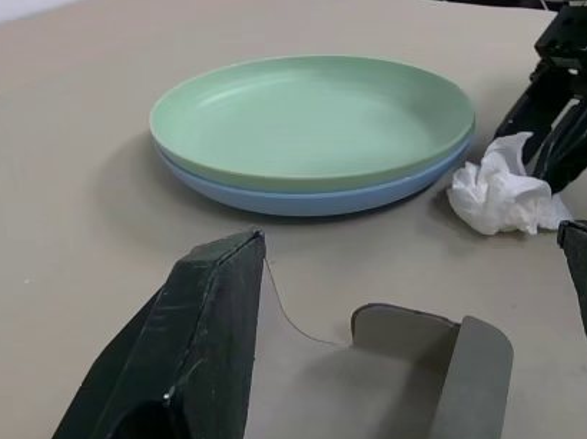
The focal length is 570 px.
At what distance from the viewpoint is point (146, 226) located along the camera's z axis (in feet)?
0.956

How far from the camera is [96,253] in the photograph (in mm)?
275

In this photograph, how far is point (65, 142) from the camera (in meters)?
0.378

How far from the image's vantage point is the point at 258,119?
381mm

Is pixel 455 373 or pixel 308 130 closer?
pixel 455 373

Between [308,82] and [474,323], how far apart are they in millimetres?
288

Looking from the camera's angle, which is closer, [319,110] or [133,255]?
[133,255]

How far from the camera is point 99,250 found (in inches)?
10.90

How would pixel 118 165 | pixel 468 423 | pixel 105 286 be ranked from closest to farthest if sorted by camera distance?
pixel 468 423
pixel 105 286
pixel 118 165

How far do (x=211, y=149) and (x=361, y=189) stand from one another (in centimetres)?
11.4

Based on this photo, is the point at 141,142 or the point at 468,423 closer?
the point at 468,423

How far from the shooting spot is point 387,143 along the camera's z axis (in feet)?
1.122

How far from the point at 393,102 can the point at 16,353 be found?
27.3cm

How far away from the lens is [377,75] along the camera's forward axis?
410mm

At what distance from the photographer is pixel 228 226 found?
28.9 centimetres

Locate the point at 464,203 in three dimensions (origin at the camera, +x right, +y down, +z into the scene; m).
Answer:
(0.083, -0.007, 0.265)

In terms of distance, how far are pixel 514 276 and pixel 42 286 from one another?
0.672 feet

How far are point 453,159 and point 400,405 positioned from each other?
148 millimetres

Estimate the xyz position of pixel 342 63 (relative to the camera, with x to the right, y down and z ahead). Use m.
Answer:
(0.038, -0.118, 0.419)

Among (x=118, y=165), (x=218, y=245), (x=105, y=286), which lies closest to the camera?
(x=218, y=245)

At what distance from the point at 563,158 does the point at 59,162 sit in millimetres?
289

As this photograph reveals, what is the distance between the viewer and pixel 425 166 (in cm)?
27.6

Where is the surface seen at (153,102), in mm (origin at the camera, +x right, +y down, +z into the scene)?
(-102, -87, 425)
